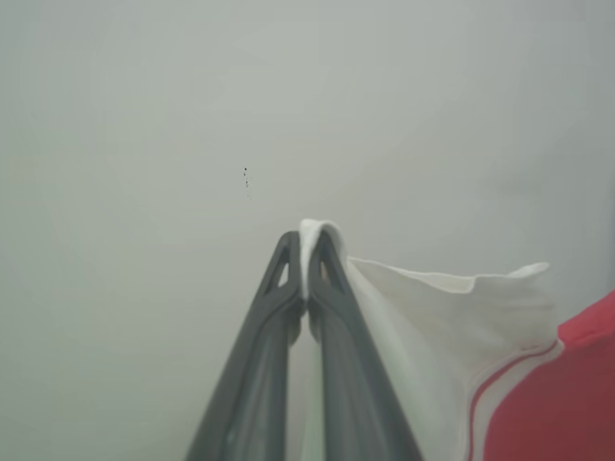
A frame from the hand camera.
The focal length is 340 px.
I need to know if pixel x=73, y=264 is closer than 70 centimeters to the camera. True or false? True
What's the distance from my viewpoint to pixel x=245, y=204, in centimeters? 64.1 centimeters
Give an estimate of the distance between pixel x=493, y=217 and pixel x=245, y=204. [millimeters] 593 millimeters
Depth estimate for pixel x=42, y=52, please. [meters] 0.541 meters
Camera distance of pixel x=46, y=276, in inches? 21.9 inches
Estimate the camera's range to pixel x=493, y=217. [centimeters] 80.9 centimeters
